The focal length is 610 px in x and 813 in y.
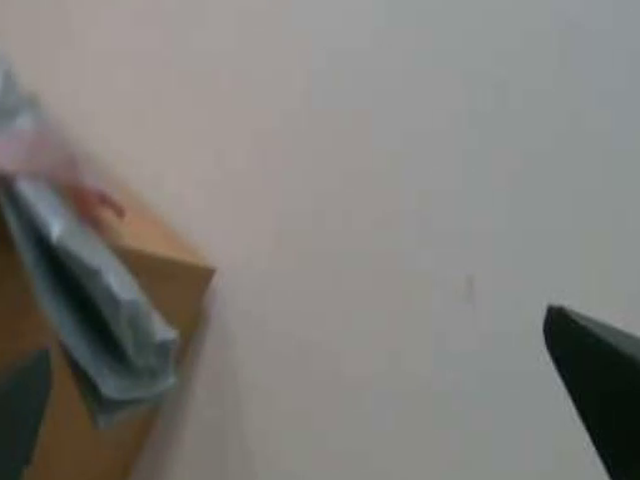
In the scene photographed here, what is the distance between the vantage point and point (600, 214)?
46.3 cm

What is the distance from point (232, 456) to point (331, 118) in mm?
228

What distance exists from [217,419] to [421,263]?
0.195m

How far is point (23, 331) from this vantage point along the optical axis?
0.302 m

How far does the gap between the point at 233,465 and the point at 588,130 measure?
0.336m

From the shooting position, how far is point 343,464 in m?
0.485

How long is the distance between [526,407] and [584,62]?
195mm

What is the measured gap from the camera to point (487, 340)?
0.471 metres

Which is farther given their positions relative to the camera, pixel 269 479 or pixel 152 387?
pixel 269 479

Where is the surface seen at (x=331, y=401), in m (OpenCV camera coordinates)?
(0.008, 0.098, 0.491)

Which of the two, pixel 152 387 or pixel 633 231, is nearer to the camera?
pixel 152 387

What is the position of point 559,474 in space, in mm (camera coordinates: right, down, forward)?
(171, 127, 453)

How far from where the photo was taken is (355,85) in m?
0.510

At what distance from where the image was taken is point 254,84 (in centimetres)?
52.8

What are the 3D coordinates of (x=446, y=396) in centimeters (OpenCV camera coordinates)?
(9.5, 9.0, 47.4)

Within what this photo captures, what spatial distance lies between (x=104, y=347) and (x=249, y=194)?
0.896ft

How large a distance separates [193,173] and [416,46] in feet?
0.665

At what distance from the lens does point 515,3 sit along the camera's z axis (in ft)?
1.602

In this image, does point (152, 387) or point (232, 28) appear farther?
point (232, 28)

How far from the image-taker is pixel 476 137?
0.486 metres

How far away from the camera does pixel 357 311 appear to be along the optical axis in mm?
493
